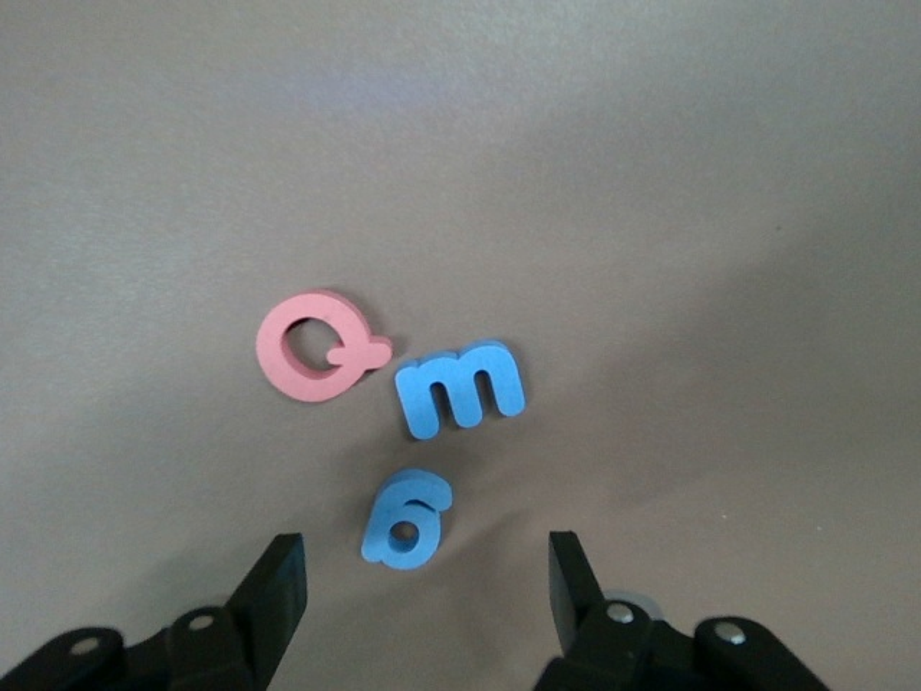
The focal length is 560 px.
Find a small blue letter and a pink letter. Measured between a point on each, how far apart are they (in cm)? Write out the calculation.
Small blue letter: pixel (413, 495), depth: about 17.8 cm
Pink letter: pixel (360, 351), depth: about 16.4 cm
Difference across the image: about 4.8 cm
Depth difference = 17.8 - 16.4 = 1.4 cm
Straight-line distance = sqrt(difference across the image^2 + depth difference^2) = sqrt(4.8^2 + 1.4^2) = 5.0 cm
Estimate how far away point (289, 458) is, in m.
0.18
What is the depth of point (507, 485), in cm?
18.6
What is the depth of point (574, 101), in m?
0.16
